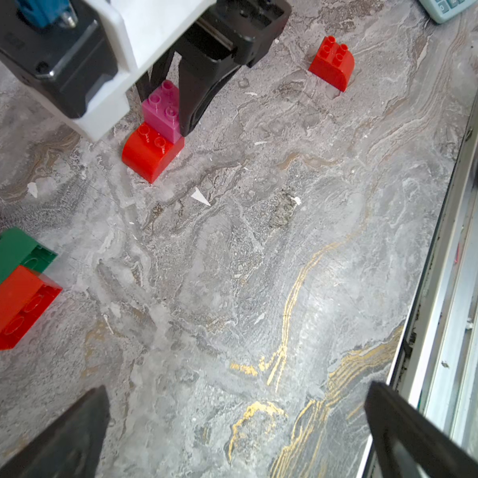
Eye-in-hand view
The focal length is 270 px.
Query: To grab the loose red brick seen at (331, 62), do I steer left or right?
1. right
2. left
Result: 1
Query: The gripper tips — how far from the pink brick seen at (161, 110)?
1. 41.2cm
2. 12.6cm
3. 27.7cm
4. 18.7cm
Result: 4
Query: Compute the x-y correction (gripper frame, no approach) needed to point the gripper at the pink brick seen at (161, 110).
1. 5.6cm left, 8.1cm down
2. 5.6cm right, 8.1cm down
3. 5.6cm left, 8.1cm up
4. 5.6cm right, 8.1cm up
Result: 3
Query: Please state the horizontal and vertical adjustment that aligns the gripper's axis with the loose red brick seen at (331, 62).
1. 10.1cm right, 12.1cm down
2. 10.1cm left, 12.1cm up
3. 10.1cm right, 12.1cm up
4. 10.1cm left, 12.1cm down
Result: 3
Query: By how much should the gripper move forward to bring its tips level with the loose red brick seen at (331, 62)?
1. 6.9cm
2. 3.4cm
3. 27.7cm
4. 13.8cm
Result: 3
